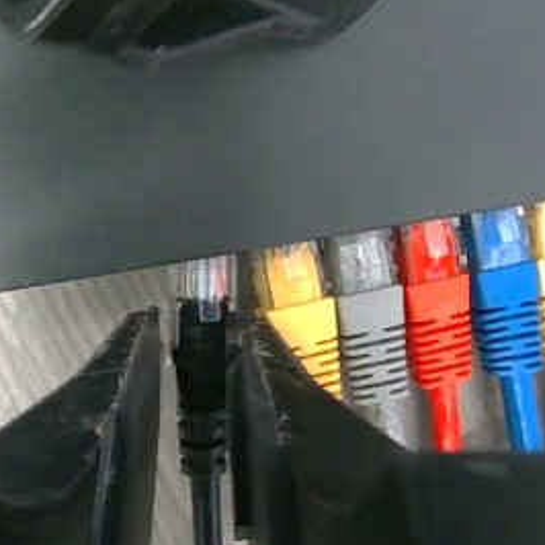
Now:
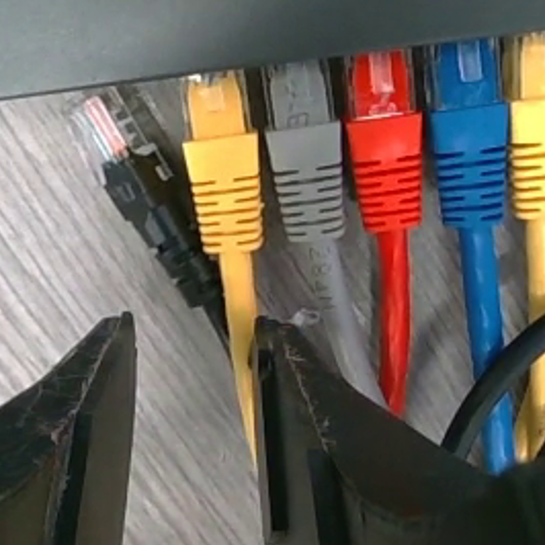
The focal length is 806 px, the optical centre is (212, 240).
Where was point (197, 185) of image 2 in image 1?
hidden
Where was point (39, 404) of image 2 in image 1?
on the gripper
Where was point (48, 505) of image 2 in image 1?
on the gripper
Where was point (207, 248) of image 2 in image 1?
out of view
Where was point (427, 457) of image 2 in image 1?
on the gripper
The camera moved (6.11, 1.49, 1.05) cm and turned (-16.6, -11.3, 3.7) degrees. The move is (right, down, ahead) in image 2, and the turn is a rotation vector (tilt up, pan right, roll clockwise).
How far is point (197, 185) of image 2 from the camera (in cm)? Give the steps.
In image 1: hidden, so can't triangulate
Depth ≈ 14.5 cm
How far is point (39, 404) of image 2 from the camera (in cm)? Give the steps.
In image 1: it moves with the camera, so can't triangulate
Depth ≈ 9.8 cm
